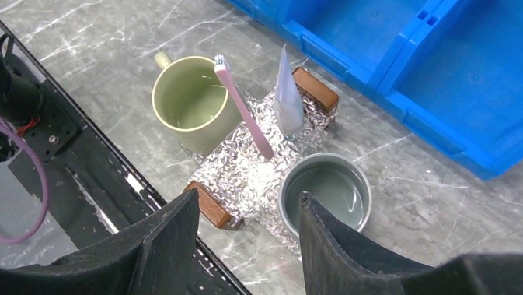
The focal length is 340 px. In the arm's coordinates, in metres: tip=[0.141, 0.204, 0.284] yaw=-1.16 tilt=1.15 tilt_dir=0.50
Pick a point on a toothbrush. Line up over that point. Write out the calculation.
Toothbrush: pixel (222, 70)
Spot straight below the gripper: (297, 229)
Error right in the image ≈ -0.040 m
Error up in the image ≈ 0.111 m
Image right, in the arm's axes = (cos(yaw), sin(yaw)) = (cos(-1.16), sin(-1.16)) = (0.399, -0.917)
Image up, in the arm's axes = (-sin(yaw), cos(yaw)) = (0.917, 0.399)
Move = error right * image right + error up * image up = -0.040 * (0.399, -0.917) + 0.111 * (0.917, 0.399) = (0.086, 0.081) m
Goal = tip + move = (0.141, 0.204) + (0.086, 0.081) = (0.227, 0.285) m
Length of the move = sqrt(0.086^2 + 0.081^2) = 0.118 m
Lined up to begin with (within 0.02 m)? 0.118 >= 0.02, so no
